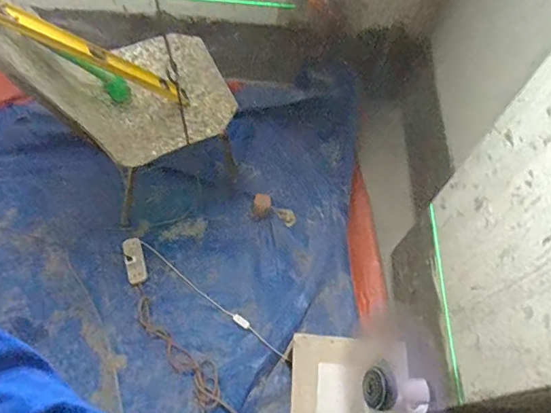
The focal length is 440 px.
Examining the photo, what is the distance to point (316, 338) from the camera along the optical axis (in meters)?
1.083

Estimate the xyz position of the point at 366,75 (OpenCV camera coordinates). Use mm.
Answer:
(363, -525, 1775)

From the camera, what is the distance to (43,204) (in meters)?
1.552

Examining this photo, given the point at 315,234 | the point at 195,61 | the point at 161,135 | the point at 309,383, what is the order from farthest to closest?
the point at 315,234
the point at 195,61
the point at 161,135
the point at 309,383

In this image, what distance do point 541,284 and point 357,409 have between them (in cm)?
47.8

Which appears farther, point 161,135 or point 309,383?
point 161,135

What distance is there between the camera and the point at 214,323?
4.668 ft

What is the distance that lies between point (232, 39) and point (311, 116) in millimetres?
443

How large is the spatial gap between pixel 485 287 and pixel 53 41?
1105 millimetres

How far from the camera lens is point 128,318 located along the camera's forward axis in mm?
1401

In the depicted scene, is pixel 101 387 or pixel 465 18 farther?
pixel 465 18

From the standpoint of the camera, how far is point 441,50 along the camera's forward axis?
1632 millimetres

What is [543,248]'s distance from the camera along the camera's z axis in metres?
0.747

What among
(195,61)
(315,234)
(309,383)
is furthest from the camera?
(315,234)

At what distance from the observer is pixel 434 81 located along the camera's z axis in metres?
1.639

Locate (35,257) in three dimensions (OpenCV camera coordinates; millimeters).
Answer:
(-807, 173, 1458)

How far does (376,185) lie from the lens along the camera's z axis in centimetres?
175.2

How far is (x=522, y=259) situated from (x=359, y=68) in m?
1.167

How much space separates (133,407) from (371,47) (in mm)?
1494

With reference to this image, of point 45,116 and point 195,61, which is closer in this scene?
point 195,61

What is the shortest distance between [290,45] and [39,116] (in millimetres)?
999

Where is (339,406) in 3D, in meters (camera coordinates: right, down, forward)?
(0.144, 0.454, 1.006)

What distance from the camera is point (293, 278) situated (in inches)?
60.08
